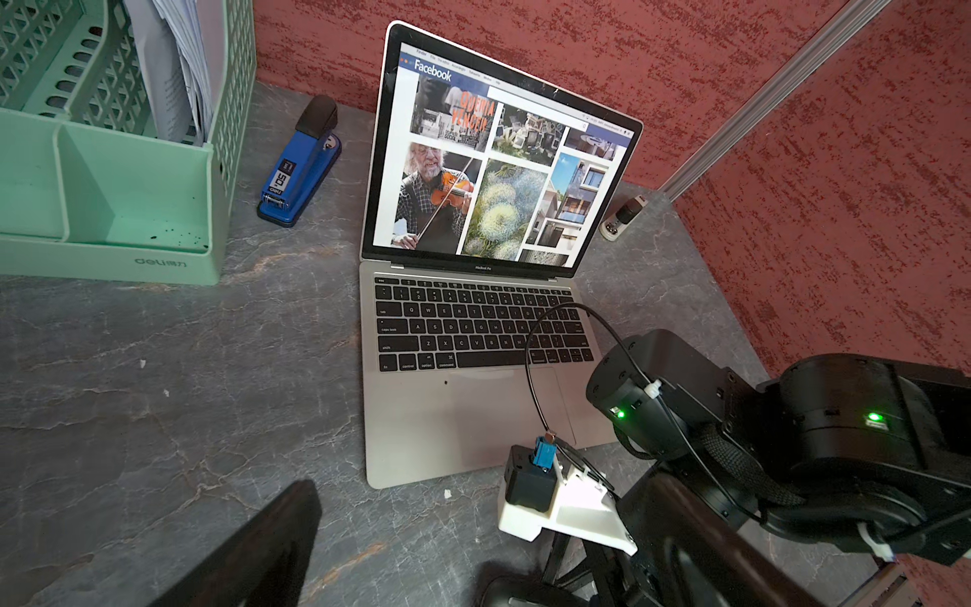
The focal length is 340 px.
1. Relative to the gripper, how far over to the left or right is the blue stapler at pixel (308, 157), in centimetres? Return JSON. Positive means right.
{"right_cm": -18.5}
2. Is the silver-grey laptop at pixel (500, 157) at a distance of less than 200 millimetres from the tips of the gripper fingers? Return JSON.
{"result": false}
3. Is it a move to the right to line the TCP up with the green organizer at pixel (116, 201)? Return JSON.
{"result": false}
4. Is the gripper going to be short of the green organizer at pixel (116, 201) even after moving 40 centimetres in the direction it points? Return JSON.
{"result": false}
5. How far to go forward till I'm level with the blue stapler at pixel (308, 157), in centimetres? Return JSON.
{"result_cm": 32.8}
